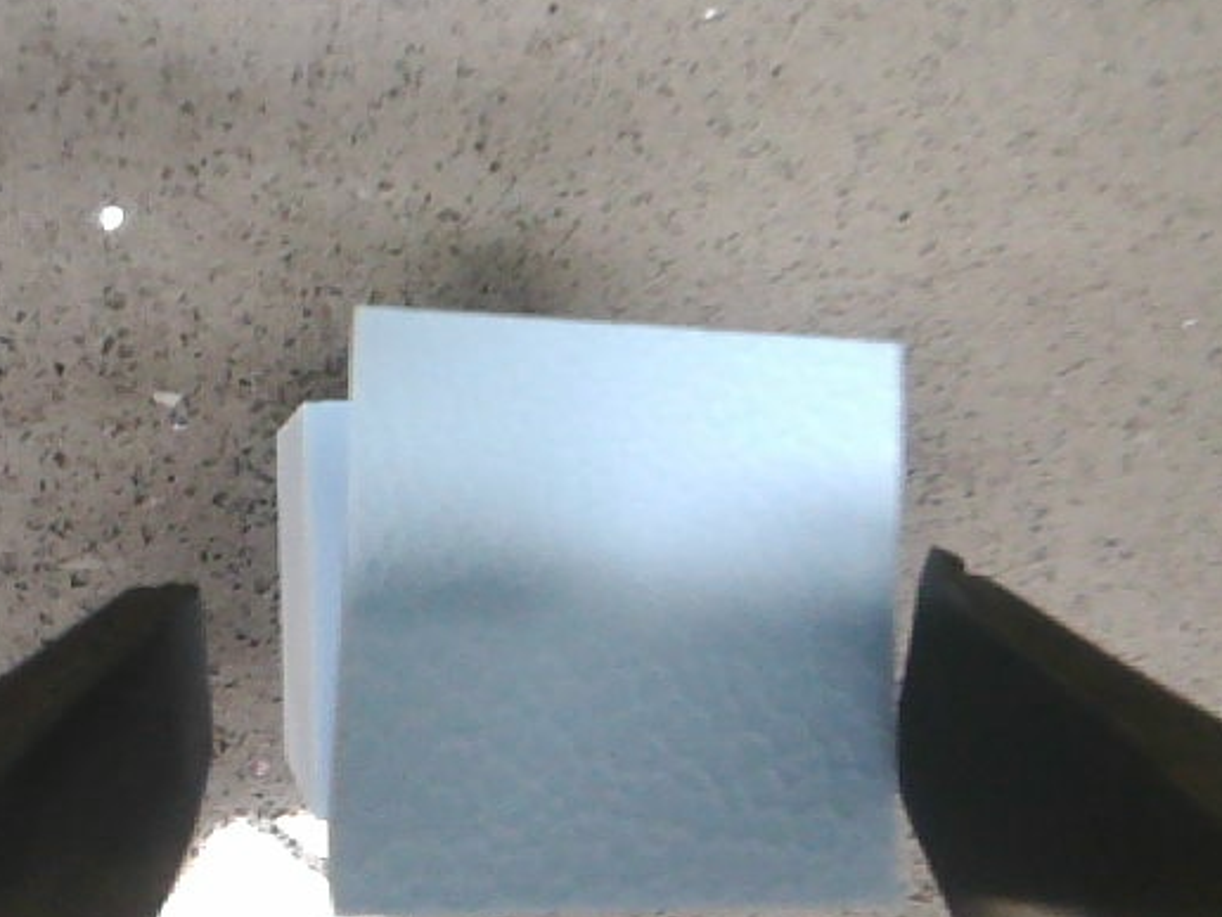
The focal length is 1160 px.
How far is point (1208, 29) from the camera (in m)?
0.313
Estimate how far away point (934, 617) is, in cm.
11.0
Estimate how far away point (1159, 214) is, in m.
0.301
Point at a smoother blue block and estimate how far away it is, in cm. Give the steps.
Location: (614, 662)
Edges: (612, 907), (628, 327)
Apparent size = √((628 - 612)² + (907 - 327)²) = 580 px
Physical size ≈ 5.9 cm
Depth = focal length · physical size / apparent size = 1160 · 5.9 / 580 = 11.8 cm
